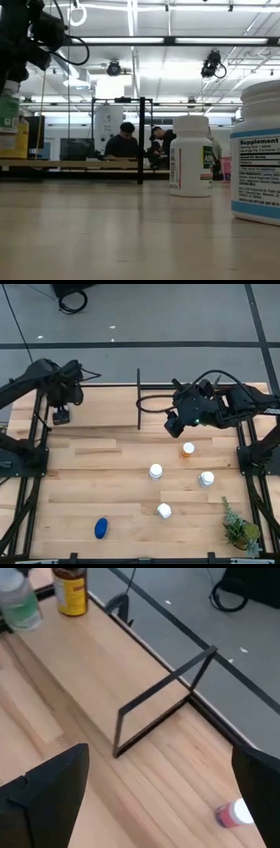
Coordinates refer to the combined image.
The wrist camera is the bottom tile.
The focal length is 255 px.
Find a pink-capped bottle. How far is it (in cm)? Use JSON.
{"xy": [234, 813], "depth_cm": 38.7}
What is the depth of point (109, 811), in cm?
43.5
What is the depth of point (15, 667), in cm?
55.7
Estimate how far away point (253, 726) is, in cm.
159.4
